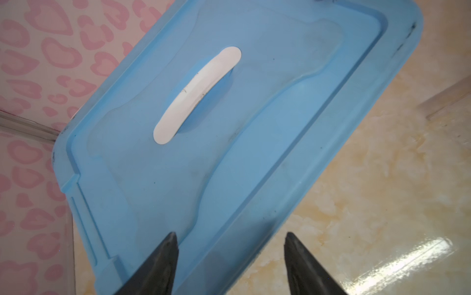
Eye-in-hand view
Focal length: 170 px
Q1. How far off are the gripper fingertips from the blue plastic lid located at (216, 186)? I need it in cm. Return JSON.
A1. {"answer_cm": 4.4}

